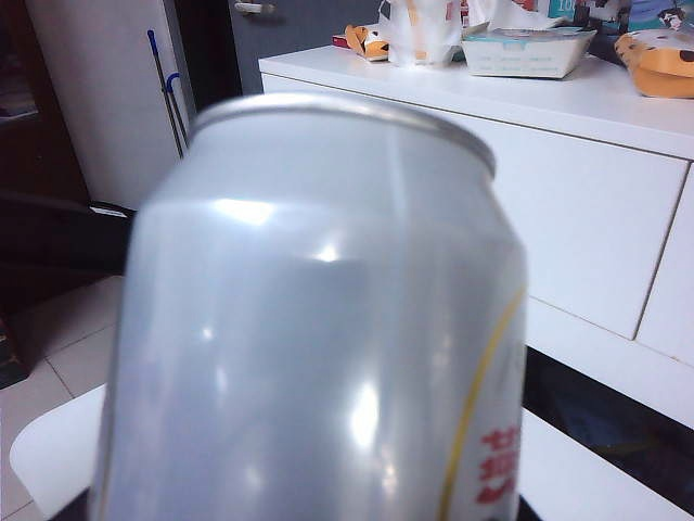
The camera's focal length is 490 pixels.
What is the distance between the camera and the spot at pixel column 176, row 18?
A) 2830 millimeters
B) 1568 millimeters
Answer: B)
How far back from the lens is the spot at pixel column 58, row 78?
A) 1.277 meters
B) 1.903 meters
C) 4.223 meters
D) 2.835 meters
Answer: B)
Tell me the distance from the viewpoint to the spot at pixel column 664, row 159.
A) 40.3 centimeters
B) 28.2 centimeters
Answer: A)
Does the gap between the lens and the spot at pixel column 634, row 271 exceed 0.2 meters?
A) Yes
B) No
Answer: A)
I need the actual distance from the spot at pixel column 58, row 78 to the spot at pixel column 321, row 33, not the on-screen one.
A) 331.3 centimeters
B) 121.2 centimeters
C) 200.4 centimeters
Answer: B)
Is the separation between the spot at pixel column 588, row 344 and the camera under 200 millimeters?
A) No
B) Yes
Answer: A)
